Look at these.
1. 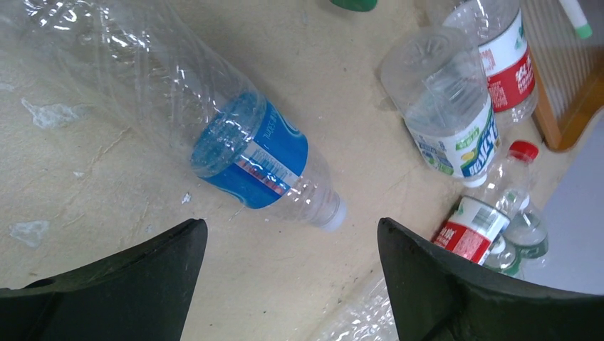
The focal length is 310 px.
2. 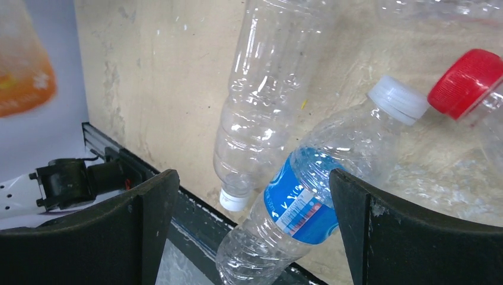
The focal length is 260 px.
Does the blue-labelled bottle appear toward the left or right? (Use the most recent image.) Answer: right
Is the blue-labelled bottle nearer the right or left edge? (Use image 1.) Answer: left
